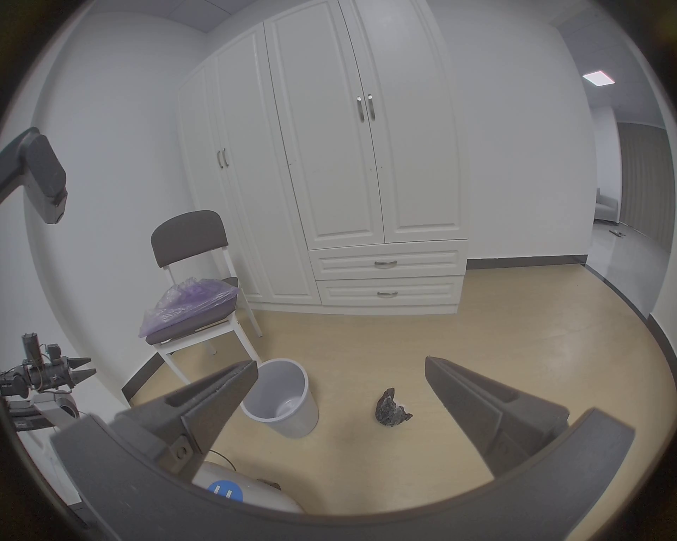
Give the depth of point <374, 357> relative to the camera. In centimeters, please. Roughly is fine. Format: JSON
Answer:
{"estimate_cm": 80}
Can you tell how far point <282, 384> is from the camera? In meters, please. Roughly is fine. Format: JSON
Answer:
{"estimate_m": 0.61}
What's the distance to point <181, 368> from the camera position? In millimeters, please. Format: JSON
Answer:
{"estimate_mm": 831}
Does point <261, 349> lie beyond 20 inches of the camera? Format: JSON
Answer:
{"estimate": true}
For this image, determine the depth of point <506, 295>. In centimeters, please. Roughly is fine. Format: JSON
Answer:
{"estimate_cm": 93}
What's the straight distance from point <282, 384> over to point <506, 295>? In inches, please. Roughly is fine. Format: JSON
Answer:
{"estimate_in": 54}
